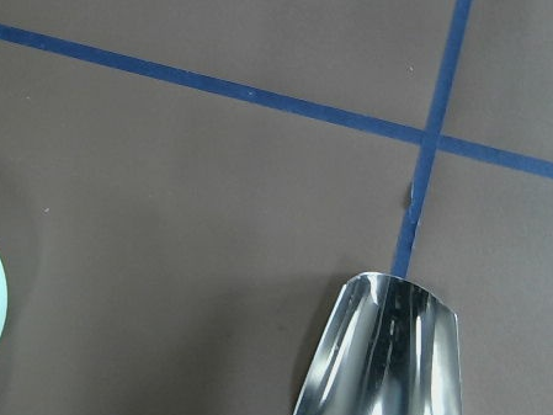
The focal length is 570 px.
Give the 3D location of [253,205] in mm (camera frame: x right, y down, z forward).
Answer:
(-15, -2, 360)

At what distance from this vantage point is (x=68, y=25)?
1.190ft

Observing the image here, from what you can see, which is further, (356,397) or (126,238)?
(126,238)

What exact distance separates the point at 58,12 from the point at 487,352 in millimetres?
347

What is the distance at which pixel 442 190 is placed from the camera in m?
0.36

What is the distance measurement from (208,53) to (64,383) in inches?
8.95

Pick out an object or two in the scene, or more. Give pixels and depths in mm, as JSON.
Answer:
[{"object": "metal scoop", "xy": [376, 395], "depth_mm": 330}]

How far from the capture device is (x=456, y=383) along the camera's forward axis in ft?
1.12

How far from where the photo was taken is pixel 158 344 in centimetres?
35.3

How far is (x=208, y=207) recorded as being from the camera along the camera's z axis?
359mm

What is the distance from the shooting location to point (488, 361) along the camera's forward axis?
0.36 m

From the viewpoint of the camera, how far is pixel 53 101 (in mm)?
360

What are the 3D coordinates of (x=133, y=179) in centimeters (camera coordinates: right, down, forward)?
(-9.1, -1.8, 35.9)

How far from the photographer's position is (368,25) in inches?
14.52

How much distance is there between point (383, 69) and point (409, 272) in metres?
0.13

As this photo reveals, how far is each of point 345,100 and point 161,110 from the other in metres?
0.12

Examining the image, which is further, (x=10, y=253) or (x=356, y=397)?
(x=10, y=253)
